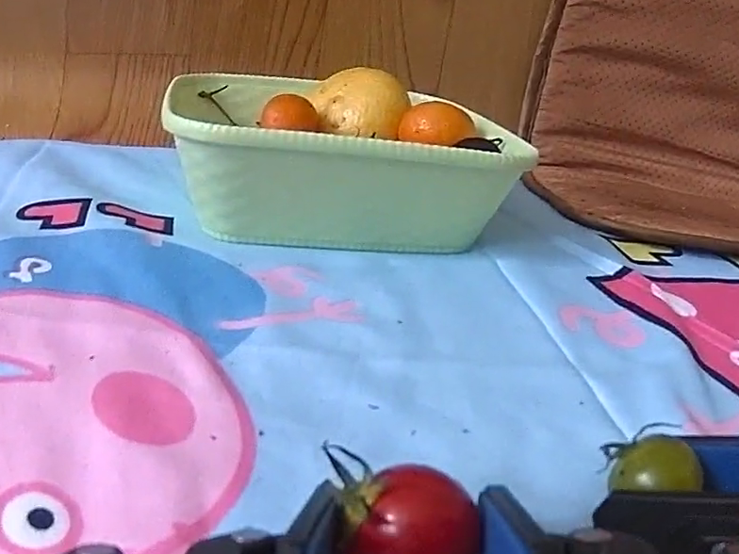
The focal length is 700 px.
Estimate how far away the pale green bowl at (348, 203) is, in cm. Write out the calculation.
Physical span: about 14.6 cm
Edges: (178, 154), (519, 178)
Span in the image = sqrt((519 - 178)^2 + (178 - 154)^2) = 342 px
Depth = focal length * physical span / span in the image = 700 * 14.6 / 342 = 29.9 cm
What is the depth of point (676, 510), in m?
0.158
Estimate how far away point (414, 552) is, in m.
0.136
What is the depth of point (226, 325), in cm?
23.6
